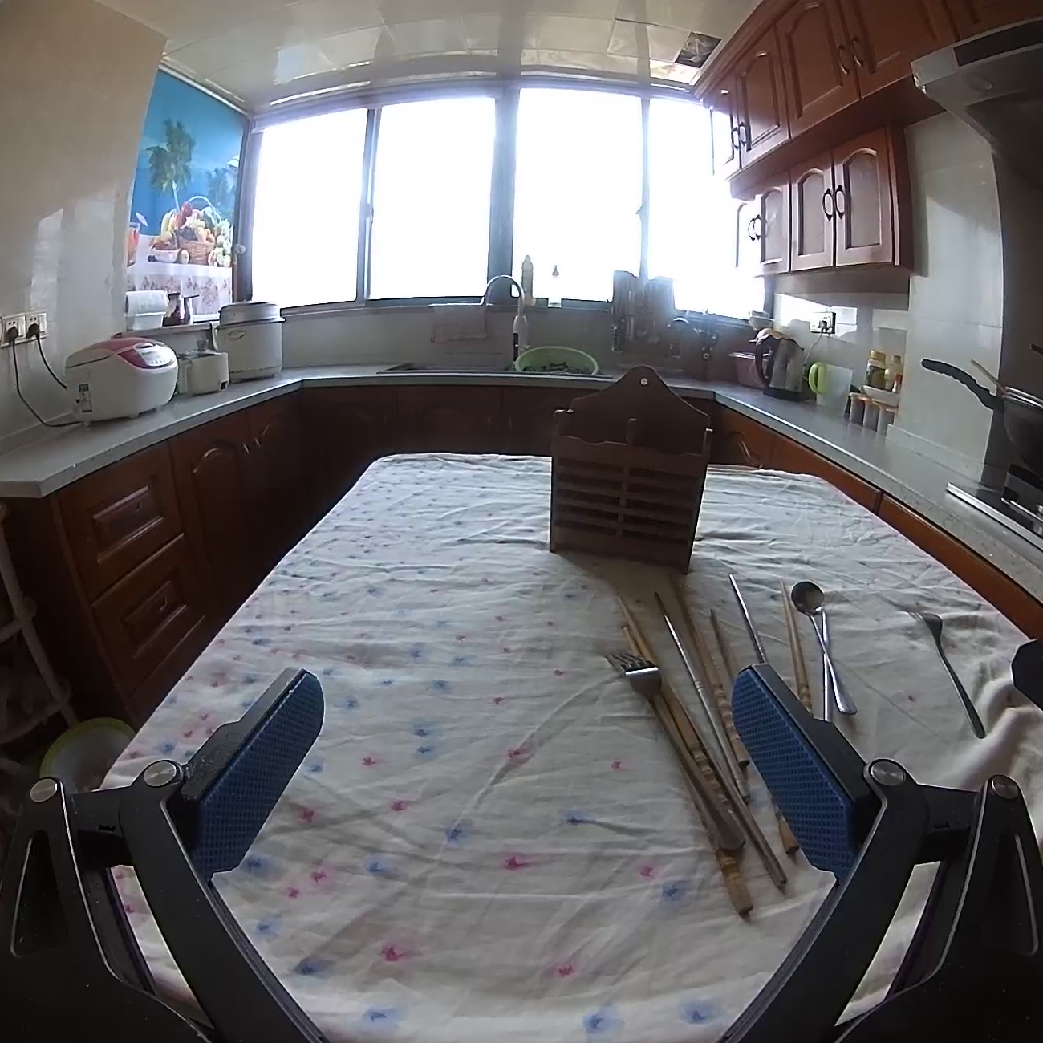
> Left or right: which way does the cloth @ (483, 856) travel to reach the rice cooker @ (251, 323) in this shot?
Left.
> The wooden utensil holder @ (630, 447) is the target. Does the cloth @ (483, 856) need to go farther from the camera or closer to it to reach it? Answer with one word.
Farther.
> From the camera's view, to reach the rice cooker, which way must the wooden utensil holder @ (630, 447) travel horizontally?
Left.
